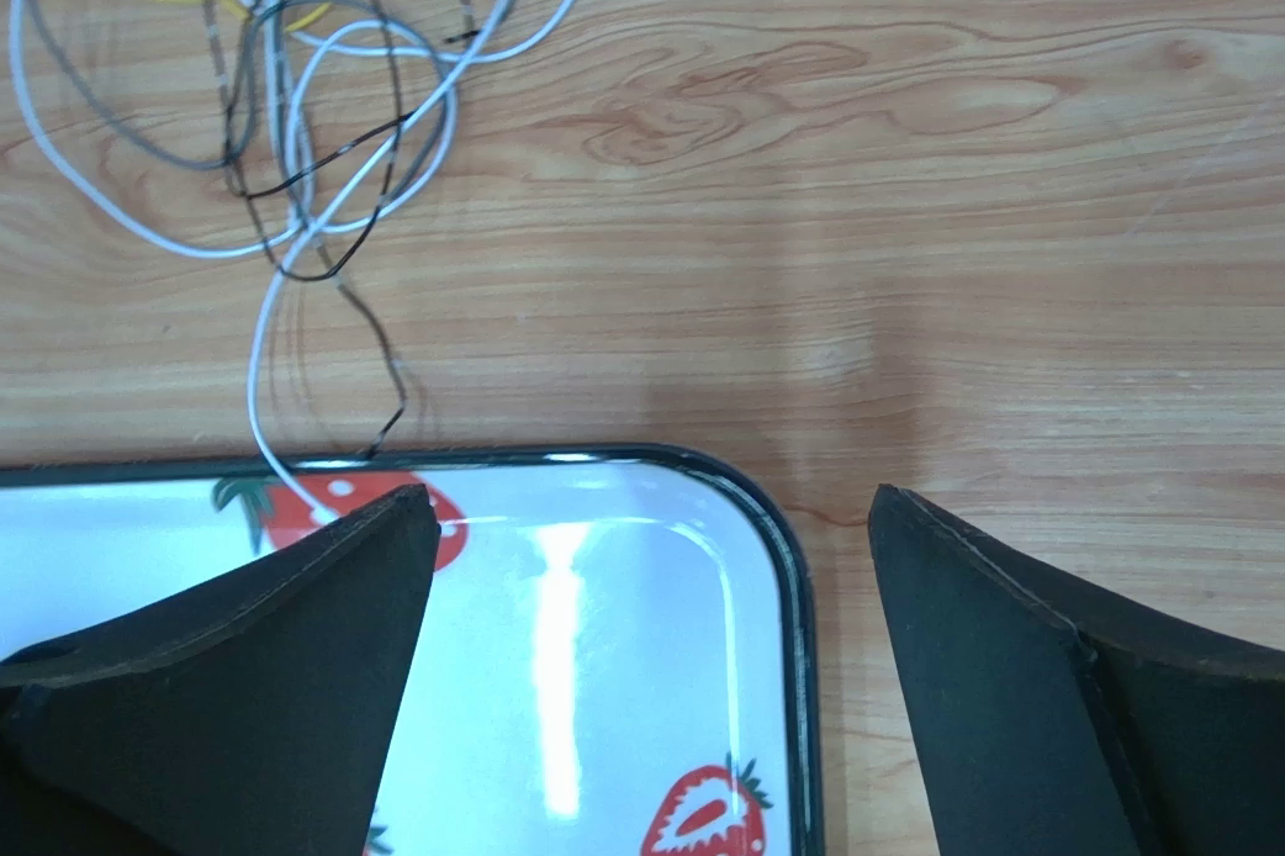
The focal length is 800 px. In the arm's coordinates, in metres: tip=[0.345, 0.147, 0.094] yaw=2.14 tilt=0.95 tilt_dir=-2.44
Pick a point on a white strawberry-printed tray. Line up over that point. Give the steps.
White strawberry-printed tray: at (606, 729)
Going straight down, the gripper lands at: (697, 495)
Offset right in the picture ≈ -0.029 m
Offset up in the picture ≈ -0.068 m
Picture right, in the arm's axes = (cos(yaw), sin(yaw)) = (cos(2.14), sin(2.14)) = (-0.539, 0.842)
Picture up, in the arm's axes = (-sin(yaw), cos(yaw)) = (-0.842, -0.539)
Move = offset right × picture right + offset up × picture up = -0.029 × (-0.539, 0.842) + (-0.068) × (-0.842, -0.539) = (0.073, 0.012) m
Goal = tip + move = (0.345, 0.147) + (0.073, 0.012) = (0.418, 0.159) m
Length of the move = √(0.073² + 0.012²) = 0.074 m
Lined up already (within 0.02 m)? 0.074 ≥ 0.02, so no
